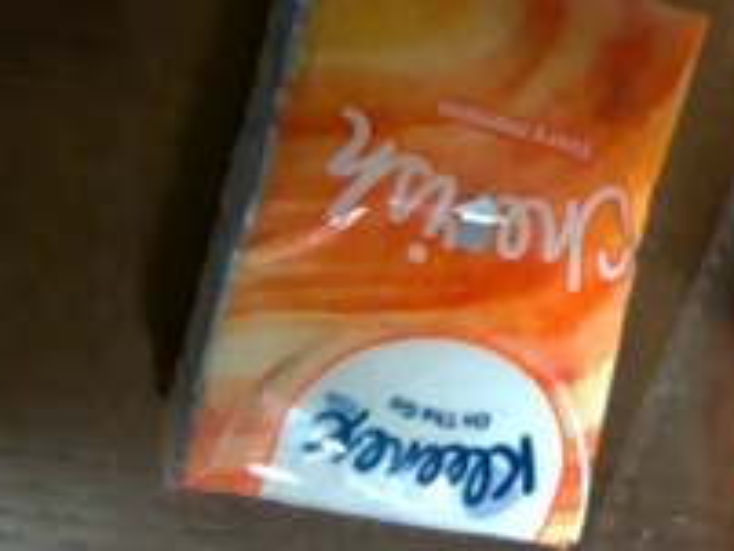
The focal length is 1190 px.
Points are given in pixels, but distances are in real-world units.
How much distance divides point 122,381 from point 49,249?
2.0 centimetres

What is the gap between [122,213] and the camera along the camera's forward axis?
0.558 feet

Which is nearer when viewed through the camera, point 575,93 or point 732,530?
point 575,93

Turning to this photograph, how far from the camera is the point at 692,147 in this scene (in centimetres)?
18.4

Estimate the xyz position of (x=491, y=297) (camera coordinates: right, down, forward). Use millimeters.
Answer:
(16, 3, 147)

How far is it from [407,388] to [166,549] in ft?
0.165

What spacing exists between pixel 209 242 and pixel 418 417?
0.035 m

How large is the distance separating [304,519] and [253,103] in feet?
0.204

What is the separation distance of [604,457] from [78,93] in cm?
9.3

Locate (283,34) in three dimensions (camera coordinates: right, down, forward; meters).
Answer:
(-0.009, -0.028, 0.147)

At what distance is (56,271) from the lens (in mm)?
169

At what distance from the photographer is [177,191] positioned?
0.171 metres

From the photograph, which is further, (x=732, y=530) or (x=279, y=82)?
(x=732, y=530)

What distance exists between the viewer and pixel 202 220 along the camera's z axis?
0.172 metres

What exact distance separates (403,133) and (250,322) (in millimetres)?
29

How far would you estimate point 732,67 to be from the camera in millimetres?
184

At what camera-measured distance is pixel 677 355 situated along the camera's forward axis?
0.612 ft

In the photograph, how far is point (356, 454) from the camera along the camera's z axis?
5.81 inches

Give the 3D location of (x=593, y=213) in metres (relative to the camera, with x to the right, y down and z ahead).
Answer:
(0.029, -0.008, 0.149)

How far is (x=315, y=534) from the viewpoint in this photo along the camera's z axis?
180 mm
